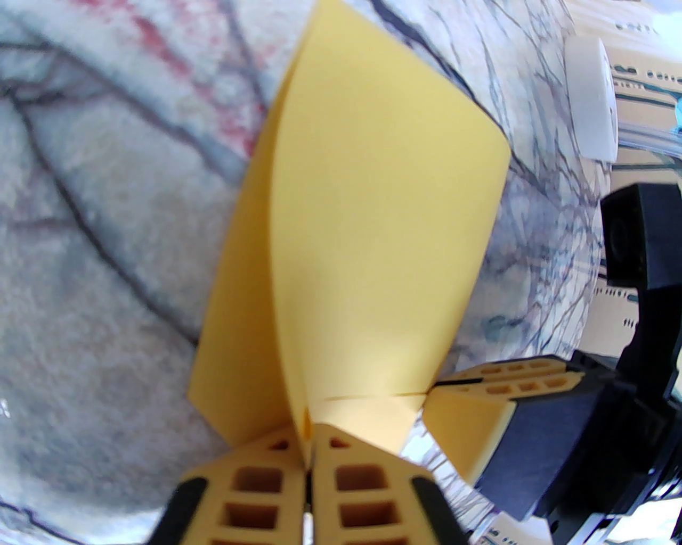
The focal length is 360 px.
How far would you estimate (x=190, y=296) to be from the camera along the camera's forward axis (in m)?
0.068

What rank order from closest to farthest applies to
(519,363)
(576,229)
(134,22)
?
1. (134,22)
2. (519,363)
3. (576,229)

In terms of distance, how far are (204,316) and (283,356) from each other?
0.075ft

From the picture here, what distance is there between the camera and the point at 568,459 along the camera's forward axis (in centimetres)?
8.5

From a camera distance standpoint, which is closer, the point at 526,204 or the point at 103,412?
the point at 103,412

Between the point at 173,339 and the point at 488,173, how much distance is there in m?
0.121

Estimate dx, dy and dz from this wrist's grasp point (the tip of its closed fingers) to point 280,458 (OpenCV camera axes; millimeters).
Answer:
(-1, -2, -22)

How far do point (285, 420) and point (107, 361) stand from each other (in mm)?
48

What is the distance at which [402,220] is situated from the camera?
97 mm

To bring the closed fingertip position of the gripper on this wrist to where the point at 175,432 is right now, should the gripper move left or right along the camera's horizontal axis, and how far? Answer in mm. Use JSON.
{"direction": "left", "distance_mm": 26}

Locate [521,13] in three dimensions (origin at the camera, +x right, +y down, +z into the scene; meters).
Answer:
(0.120, -0.140, 0.130)

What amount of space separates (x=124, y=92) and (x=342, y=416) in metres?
0.103

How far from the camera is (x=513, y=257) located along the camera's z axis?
0.511 feet

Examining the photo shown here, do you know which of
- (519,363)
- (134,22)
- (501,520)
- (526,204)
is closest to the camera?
(134,22)

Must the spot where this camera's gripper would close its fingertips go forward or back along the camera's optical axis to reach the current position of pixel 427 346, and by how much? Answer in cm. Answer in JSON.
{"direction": "forward", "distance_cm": 2.8}

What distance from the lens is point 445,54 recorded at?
9.6 centimetres

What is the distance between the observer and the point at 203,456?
0.078m

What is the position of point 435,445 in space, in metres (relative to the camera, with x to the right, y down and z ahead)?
(0.065, 0.095, 0.156)

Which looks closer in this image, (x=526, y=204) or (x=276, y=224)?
(x=276, y=224)

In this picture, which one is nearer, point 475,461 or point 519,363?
point 475,461

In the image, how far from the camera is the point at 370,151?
0.278 feet

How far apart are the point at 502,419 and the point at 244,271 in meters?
0.095

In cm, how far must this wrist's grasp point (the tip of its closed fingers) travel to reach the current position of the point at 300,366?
2.0

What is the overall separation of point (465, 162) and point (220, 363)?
0.098 meters

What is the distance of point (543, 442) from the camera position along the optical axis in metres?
0.089

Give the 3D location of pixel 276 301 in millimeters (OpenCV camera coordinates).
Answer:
(-7, 9, 79)

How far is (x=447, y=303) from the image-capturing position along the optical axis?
121 millimetres
